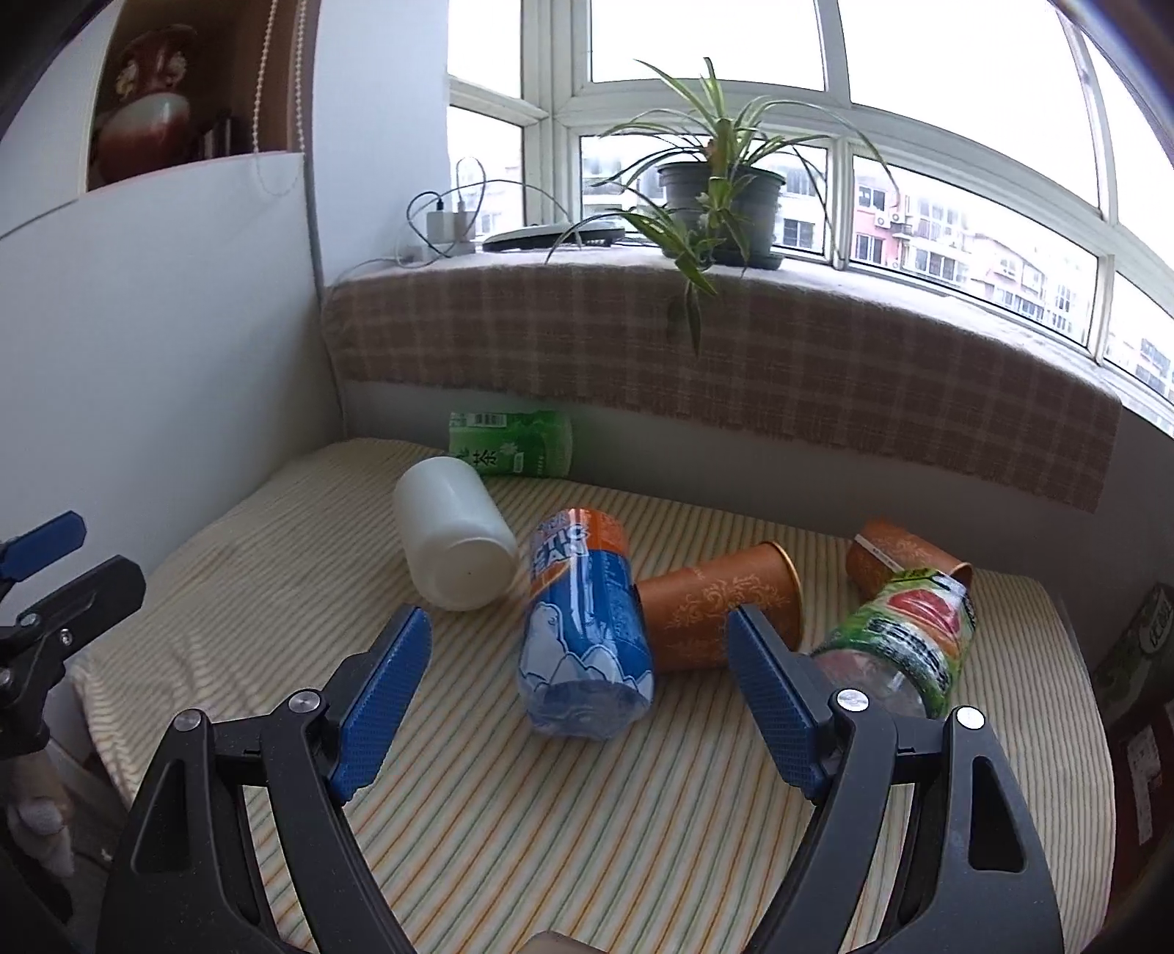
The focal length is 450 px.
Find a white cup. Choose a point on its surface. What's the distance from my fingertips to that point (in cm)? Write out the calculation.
Where the fingertips would meet: at (582, 611), depth ≈ 12.9 cm
White cup: at (453, 533), depth ≈ 25.1 cm
Ahead = object depth − fingertip depth = 25.1 − 12.9 = 12.2 cm
Right of the fingertips ≈ -7.3 cm
Down from the fingertips ≈ -1.0 cm
Total distance = √(ahead² + right² + down²) = √(12.2² + (-7.3)² + (-1.0)²) = 14.3 cm
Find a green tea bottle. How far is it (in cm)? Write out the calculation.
Location: (514, 442)
Opposite edges: (448, 443), (572, 443)
Size in pixels = 572 − 448 = 124 px
True size ≈ 11.2 cm
Distance from the camera = focal length × true size ÷ size in pixels = 450 × 11.2 ÷ 124 = 40.6 cm
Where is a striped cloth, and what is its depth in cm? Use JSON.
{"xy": [588, 808], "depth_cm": 17.5}
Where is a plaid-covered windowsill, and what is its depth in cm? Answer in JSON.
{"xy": [734, 353], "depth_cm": 34.4}
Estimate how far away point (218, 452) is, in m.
0.395
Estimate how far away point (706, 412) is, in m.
0.380
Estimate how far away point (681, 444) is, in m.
0.408
